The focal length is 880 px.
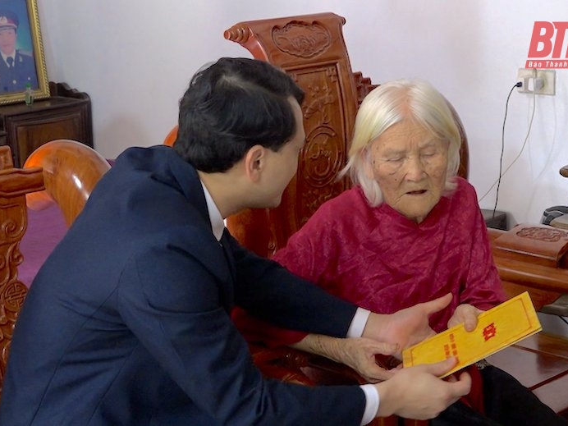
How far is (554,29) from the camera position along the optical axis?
10.6ft

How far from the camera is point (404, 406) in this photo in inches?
59.7

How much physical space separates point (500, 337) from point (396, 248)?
17.0 inches

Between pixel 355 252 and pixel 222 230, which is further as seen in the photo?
pixel 355 252

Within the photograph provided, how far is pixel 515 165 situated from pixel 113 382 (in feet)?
7.85

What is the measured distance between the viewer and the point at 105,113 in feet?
18.0

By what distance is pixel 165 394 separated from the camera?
150 centimetres

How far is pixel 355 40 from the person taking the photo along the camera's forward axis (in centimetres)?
393

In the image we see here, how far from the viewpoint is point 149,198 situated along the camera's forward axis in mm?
1378

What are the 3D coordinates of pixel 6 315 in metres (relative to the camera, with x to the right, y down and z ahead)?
(-0.58, 0.21, 1.83)

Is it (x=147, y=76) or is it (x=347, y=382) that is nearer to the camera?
(x=347, y=382)

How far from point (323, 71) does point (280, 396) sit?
120cm

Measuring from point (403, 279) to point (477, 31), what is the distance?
177cm

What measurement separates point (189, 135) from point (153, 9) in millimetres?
3713

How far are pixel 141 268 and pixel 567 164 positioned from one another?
2357 mm

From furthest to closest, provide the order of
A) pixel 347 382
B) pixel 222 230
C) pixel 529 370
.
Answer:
pixel 529 370, pixel 347 382, pixel 222 230

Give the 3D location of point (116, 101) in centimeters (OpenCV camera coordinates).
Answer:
(-103, -68, 538)

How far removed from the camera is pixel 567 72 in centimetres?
322

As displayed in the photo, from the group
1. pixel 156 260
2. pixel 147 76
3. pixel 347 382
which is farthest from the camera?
pixel 147 76

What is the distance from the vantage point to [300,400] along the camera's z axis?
4.63ft

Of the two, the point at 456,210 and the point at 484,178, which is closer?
the point at 456,210

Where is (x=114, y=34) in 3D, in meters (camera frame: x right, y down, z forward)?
(-1.02, -1.07, 5.28)

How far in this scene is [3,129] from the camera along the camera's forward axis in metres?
5.05
